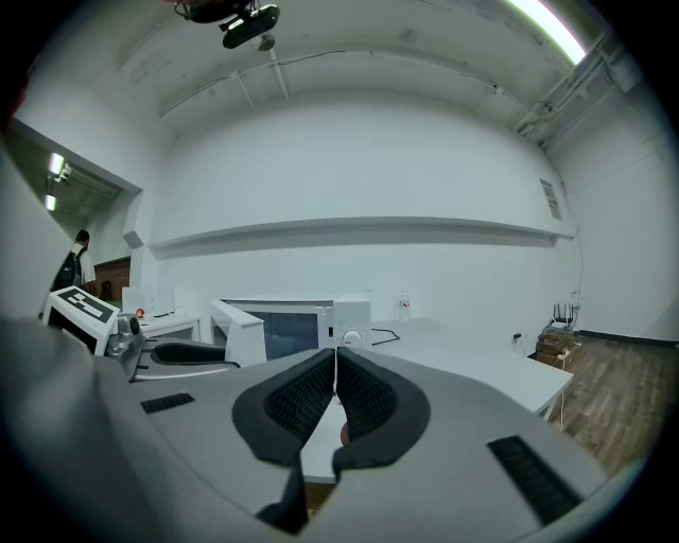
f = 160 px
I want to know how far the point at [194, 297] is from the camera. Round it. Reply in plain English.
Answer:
About 115 centimetres.
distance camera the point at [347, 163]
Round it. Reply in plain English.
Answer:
About 108 centimetres.
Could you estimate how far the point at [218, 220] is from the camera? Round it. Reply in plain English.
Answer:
Close to 107 centimetres.
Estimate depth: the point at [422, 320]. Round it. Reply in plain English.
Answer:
102 centimetres.
